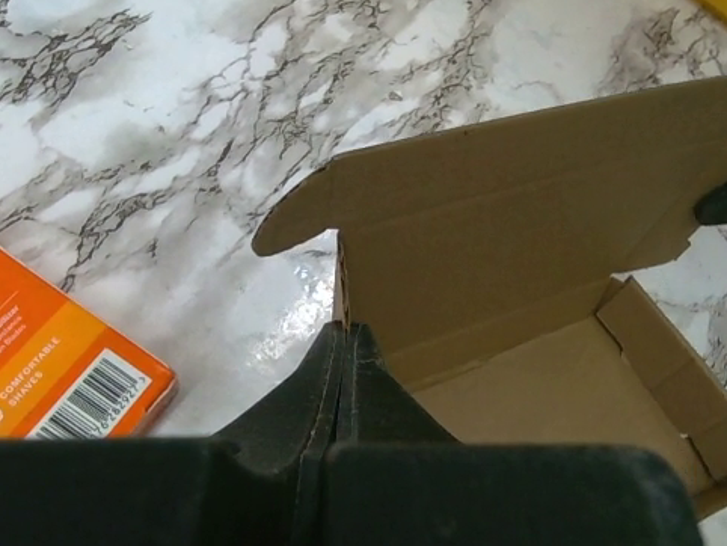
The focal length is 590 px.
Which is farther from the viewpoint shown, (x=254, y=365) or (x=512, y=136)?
(x=254, y=365)

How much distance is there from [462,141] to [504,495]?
11.0cm

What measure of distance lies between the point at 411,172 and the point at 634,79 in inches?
9.82

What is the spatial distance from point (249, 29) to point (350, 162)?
0.183 m

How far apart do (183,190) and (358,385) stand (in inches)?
6.44

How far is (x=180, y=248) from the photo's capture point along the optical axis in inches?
9.04

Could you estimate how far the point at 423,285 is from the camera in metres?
0.183

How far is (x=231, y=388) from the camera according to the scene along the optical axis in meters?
0.215

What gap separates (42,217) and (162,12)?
0.365ft

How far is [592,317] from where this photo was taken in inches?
9.93

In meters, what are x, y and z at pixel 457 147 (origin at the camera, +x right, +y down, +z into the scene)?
(0.021, -0.029, 0.133)

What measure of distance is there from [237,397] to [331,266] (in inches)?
2.50

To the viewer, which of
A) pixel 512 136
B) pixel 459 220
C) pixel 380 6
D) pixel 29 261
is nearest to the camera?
pixel 512 136

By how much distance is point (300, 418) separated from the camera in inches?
3.44

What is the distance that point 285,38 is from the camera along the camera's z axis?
10.94 inches

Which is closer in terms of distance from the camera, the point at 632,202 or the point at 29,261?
the point at 632,202

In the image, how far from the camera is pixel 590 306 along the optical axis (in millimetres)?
246

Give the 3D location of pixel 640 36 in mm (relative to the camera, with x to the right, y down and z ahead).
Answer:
(162, -138, 337)

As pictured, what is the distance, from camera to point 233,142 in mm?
252

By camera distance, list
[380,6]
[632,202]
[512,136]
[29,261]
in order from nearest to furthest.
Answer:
[512,136] < [632,202] < [29,261] < [380,6]

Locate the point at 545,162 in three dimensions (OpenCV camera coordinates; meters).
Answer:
(0.046, -0.028, 0.149)

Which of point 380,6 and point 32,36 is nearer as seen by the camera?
point 32,36

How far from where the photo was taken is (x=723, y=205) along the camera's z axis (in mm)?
187
